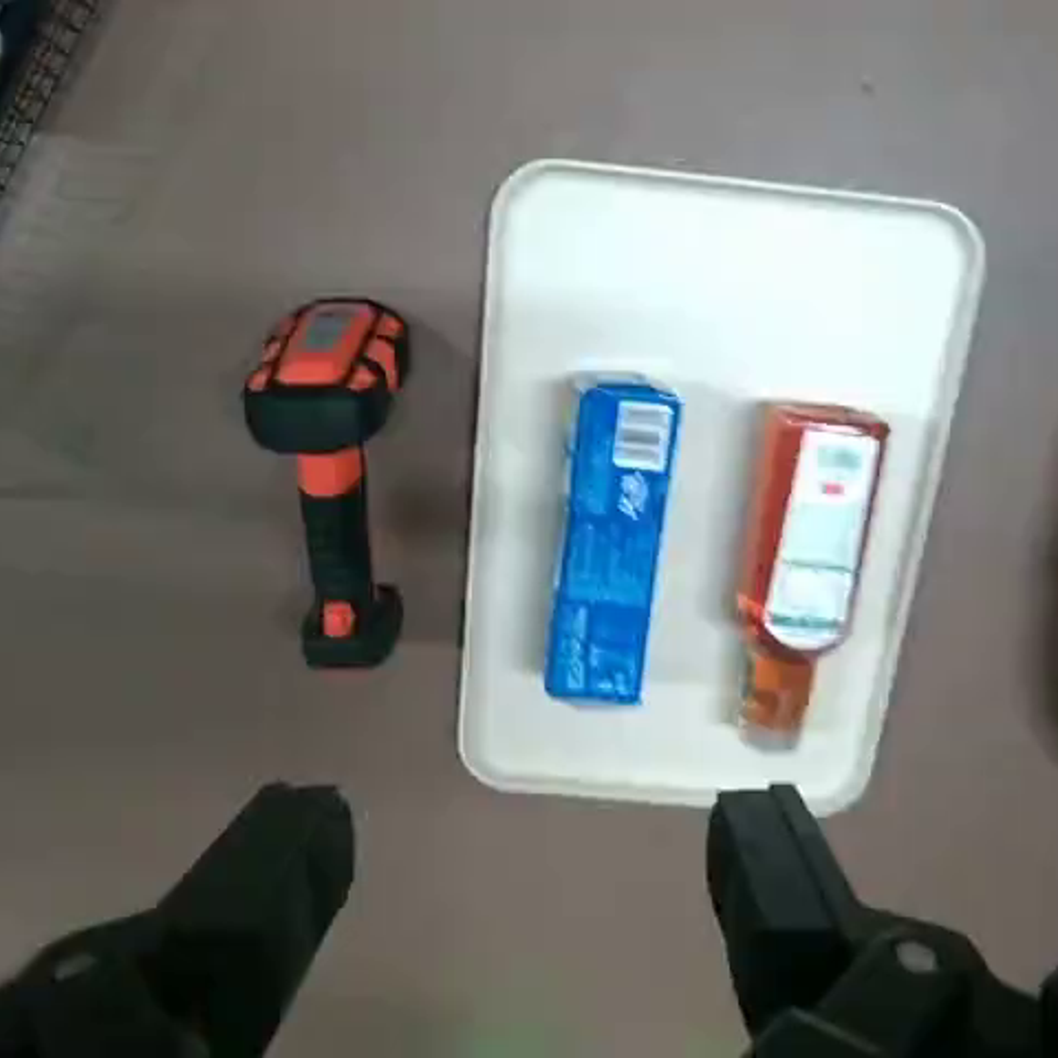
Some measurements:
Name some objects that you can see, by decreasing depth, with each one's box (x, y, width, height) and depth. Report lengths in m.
- white tray: [458, 161, 525, 652], 0.469 m
- red bottle: [736, 403, 154, 344], 0.444 m
- blue box: [544, 379, 137, 326], 0.434 m
- orange black power drill: [242, 298, 168, 370], 0.402 m

